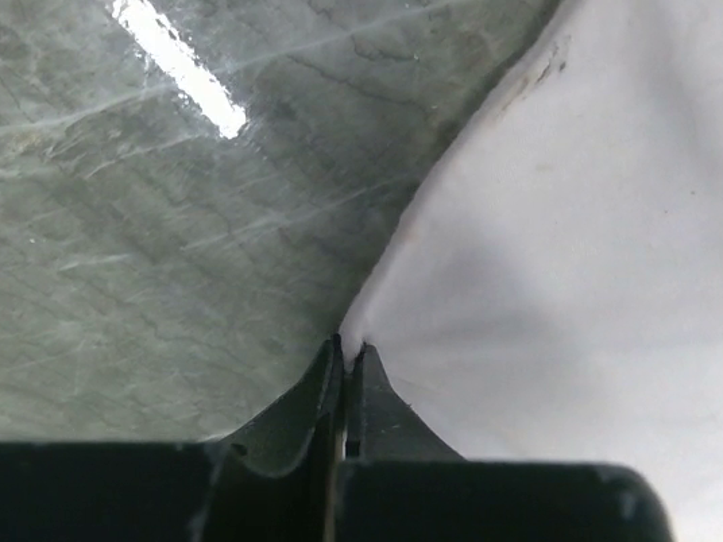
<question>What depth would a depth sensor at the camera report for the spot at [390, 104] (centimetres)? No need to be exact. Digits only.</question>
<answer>12</answer>
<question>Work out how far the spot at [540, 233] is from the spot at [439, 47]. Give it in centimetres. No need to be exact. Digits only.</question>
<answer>5</answer>
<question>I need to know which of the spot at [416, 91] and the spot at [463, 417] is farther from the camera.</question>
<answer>spot at [463, 417]</answer>
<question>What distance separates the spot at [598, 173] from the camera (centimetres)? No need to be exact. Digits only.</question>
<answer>13</answer>
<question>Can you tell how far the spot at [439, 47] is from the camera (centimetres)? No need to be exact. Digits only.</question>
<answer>12</answer>
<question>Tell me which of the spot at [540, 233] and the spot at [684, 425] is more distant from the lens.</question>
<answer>spot at [684, 425]</answer>
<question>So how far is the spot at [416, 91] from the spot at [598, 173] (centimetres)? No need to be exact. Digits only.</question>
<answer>5</answer>
